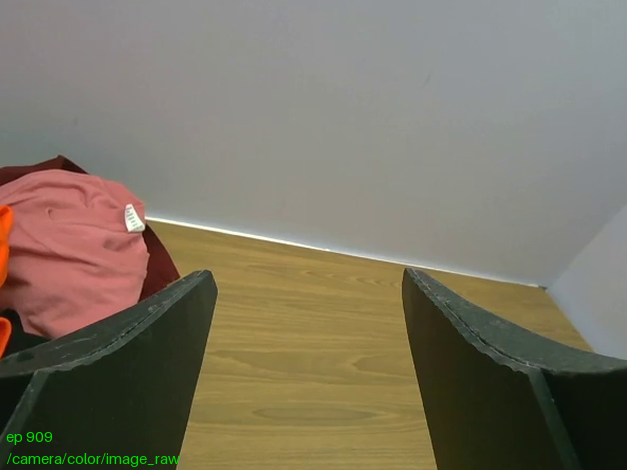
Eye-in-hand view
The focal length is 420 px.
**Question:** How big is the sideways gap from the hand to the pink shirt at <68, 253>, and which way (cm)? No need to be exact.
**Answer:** 24 left

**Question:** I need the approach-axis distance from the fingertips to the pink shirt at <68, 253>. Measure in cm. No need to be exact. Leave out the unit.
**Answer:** 15

